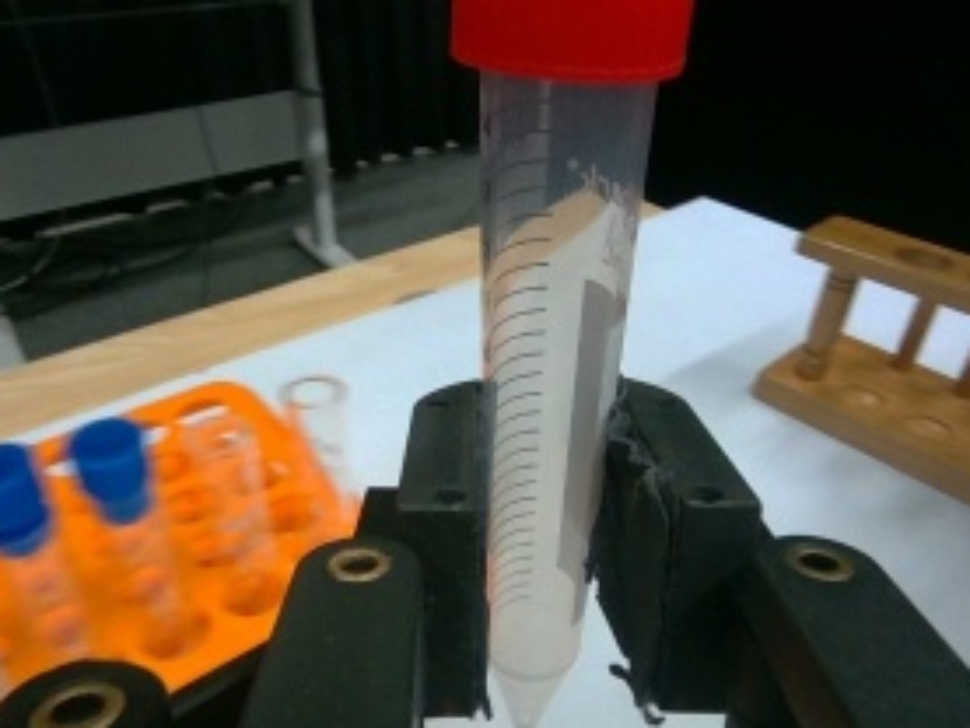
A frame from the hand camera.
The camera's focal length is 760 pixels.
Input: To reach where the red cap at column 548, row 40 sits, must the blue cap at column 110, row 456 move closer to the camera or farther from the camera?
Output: closer
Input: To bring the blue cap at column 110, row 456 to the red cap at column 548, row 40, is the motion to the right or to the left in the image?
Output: right
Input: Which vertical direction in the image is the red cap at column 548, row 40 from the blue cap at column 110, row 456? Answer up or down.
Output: up
